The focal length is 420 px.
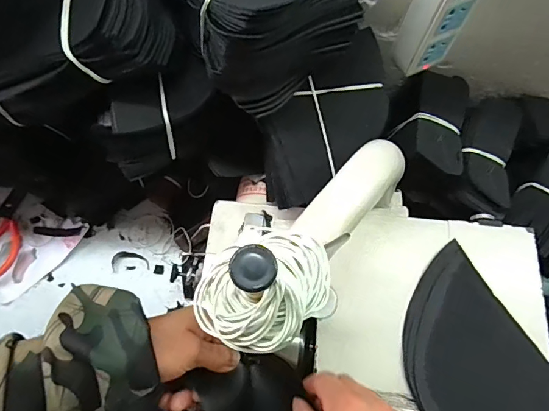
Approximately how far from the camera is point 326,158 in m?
0.400

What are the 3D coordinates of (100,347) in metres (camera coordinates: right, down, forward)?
(-0.123, 0.101, 0.299)

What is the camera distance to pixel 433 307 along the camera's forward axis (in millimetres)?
402

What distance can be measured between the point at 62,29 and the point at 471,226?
1.401 ft

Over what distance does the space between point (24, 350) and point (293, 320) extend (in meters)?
0.200

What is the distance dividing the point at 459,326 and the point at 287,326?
9.61 inches

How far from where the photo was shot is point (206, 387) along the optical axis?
0.353 m

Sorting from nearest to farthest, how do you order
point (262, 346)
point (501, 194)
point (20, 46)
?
1. point (262, 346)
2. point (20, 46)
3. point (501, 194)

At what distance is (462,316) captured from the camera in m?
0.401

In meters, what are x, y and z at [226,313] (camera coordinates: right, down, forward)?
(-0.027, 0.062, 0.240)

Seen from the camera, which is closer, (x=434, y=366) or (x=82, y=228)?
(x=434, y=366)

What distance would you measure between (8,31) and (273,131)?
235 mm

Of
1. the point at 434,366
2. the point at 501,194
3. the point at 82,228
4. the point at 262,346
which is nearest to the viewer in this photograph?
the point at 262,346

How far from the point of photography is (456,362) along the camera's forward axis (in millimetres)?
388

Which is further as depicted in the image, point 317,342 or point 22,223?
point 22,223

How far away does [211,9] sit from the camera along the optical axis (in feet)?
1.026

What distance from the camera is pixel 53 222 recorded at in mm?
595

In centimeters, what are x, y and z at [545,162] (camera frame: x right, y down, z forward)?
(32.7, -5.2, 49.9)

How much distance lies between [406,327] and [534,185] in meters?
0.245

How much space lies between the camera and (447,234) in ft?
1.431

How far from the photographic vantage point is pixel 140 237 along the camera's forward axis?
593mm

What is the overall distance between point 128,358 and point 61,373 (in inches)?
1.76
